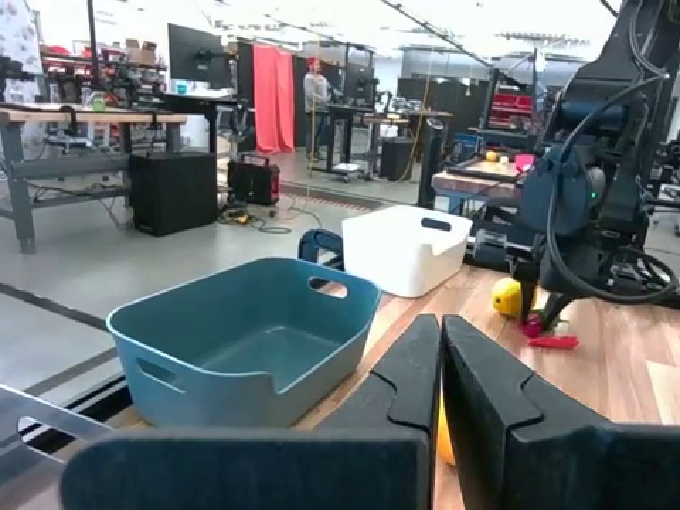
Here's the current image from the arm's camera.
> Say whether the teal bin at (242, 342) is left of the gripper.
yes
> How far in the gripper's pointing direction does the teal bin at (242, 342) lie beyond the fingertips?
Estimated 30.2 centimeters.
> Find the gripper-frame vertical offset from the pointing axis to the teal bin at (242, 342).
Go 17.7 centimeters down.
